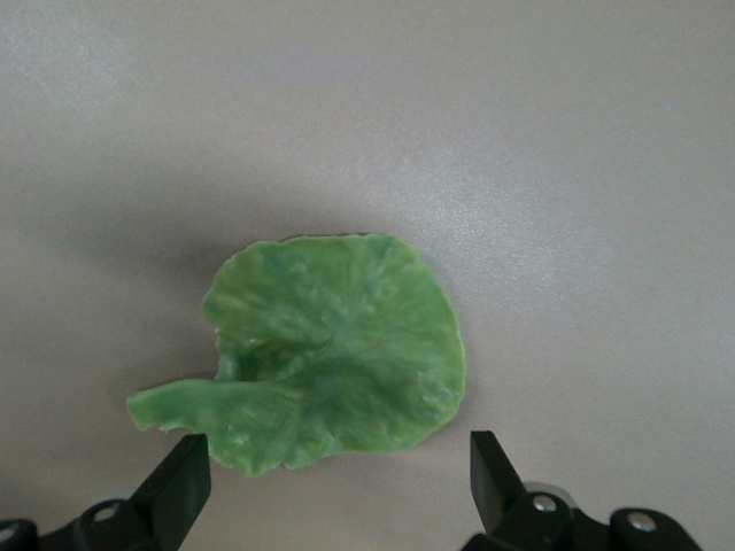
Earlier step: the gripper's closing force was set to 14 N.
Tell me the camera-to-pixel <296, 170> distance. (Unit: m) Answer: 0.188 m
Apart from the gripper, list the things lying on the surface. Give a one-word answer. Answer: Lettuce
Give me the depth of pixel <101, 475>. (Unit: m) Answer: 0.203 m
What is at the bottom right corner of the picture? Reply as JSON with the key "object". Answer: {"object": "black gripper finger"}
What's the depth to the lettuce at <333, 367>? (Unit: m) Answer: 0.195 m
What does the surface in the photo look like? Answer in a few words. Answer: Plain, smooth greyish-beige surface
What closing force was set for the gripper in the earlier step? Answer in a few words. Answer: 14 N
